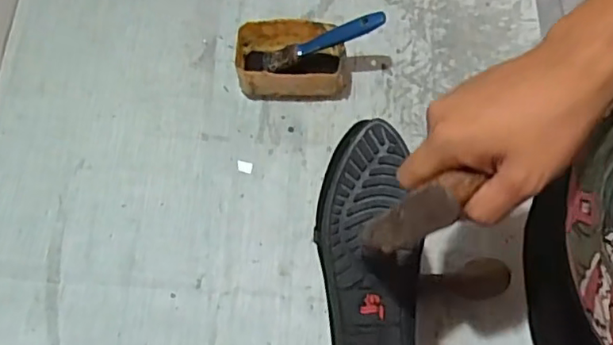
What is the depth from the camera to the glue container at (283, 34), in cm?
67.7
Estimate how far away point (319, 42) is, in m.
0.652
